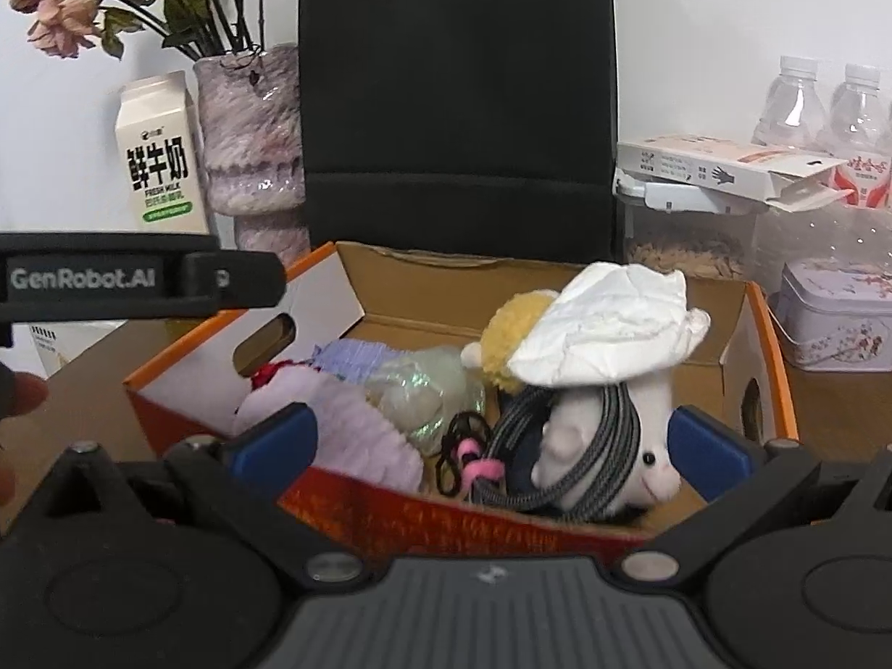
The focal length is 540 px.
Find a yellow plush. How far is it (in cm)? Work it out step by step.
Location: (514, 320)
Endpoints: (487, 382), (520, 294)
Apparent size = √((520 - 487)² + (382 - 294)²) = 94 px
Actual size ≈ 5.1 cm
Depth = focal length × actual size / apparent size = 540 × 5.1 / 94 = 29.3 cm
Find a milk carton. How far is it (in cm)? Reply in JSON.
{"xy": [156, 113], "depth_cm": 39.7}
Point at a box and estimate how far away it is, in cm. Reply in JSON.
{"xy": [840, 320], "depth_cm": 32.9}
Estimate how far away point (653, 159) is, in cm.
36.8
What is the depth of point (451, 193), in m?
0.396
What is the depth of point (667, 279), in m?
0.275
